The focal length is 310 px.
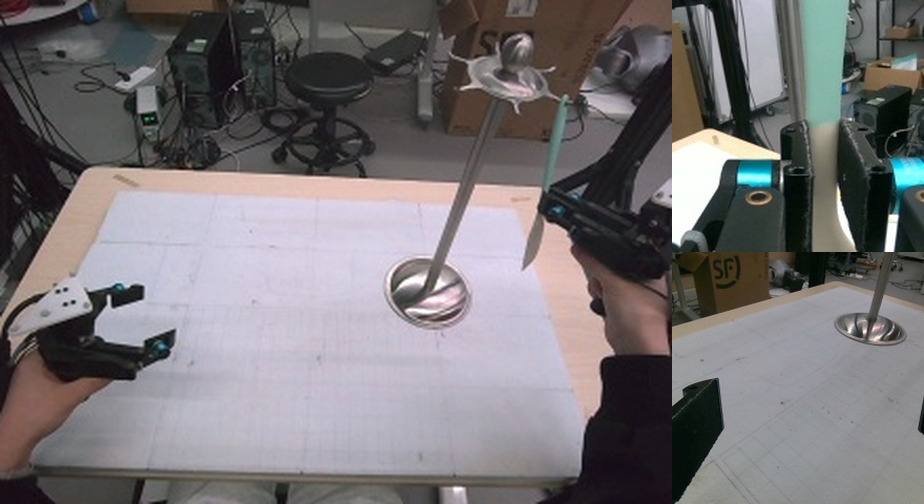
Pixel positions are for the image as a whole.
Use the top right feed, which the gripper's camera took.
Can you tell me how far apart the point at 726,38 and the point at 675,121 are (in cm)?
89.3

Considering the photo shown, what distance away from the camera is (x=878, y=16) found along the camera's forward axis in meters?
3.28

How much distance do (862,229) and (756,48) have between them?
8.431 feet

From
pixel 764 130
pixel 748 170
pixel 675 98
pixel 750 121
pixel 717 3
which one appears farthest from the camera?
pixel 764 130

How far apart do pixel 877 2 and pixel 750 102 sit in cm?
215.7

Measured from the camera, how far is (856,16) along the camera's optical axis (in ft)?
11.34

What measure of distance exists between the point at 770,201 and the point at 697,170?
65.9 centimetres

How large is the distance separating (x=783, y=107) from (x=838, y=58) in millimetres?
2853

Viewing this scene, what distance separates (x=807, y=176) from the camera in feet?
0.25

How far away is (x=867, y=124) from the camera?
72.58 inches

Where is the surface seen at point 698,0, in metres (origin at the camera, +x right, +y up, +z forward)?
(-0.466, 0.587, 1.472)

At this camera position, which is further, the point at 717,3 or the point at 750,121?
the point at 750,121

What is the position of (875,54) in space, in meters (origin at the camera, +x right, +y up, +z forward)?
(0.854, 0.791, 3.492)

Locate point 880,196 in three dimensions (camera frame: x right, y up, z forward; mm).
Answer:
(19, -16, 73)

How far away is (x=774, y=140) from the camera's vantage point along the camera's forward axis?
2.27 metres

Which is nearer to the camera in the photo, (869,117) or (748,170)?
(748,170)

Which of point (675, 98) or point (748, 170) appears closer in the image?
point (748, 170)

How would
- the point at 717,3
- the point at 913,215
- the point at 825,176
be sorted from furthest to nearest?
the point at 717,3
the point at 825,176
the point at 913,215

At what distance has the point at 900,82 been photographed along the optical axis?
271.3 cm

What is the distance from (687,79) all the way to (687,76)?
2.1 centimetres

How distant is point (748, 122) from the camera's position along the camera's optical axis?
1.71m

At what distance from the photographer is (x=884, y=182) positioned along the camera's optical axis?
0.235 feet

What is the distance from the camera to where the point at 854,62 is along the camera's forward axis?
11.633 feet
